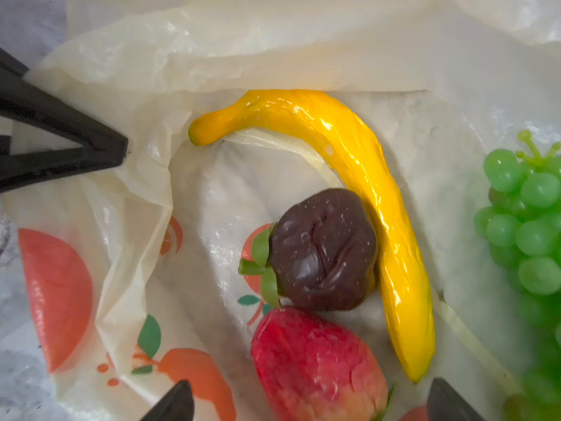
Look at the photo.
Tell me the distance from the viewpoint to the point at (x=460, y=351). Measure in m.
About 0.153 meters.
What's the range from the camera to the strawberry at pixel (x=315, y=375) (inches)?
About 4.6 inches.
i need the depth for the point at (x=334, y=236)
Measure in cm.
About 12.9 centimeters.
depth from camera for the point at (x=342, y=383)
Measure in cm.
About 11.2 centimeters.
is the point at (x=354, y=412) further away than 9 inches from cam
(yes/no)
No.
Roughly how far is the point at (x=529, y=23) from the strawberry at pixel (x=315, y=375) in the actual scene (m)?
About 0.141 meters.
